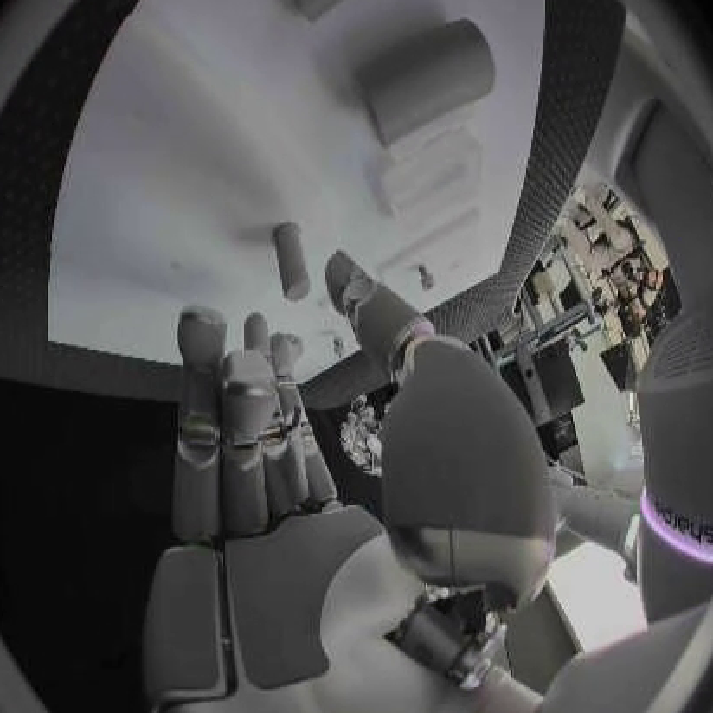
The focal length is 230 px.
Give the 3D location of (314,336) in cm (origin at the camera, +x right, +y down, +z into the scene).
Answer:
(-5.4, -2.1, 29.2)

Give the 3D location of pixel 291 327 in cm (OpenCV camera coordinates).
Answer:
(-7.2, -2.6, 25.2)

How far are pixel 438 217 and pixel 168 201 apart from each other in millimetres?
197

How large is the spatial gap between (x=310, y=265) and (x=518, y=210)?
231mm

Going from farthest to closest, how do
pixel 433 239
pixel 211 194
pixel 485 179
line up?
pixel 433 239 > pixel 485 179 > pixel 211 194

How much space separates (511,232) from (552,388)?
45.71 inches

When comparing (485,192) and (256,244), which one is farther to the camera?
(485,192)

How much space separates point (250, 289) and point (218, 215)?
6.7cm

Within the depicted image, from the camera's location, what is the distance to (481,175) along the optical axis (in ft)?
0.504

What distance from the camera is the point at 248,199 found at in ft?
0.380

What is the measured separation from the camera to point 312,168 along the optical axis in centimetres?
11.8

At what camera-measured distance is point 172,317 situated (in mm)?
156

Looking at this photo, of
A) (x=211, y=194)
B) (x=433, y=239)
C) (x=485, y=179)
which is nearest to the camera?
(x=211, y=194)

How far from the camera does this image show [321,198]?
13.6 centimetres

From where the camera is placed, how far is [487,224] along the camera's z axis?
20.8 cm

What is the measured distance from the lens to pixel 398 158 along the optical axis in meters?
0.128

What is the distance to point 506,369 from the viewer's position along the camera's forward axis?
1162 mm

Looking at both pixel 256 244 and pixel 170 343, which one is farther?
pixel 170 343

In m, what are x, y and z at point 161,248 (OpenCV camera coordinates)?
(-0.120, -0.057, 0.107)

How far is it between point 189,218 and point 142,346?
133 mm

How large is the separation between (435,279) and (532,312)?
123.1cm

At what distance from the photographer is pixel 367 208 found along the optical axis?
0.156m

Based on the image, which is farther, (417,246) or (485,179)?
(417,246)
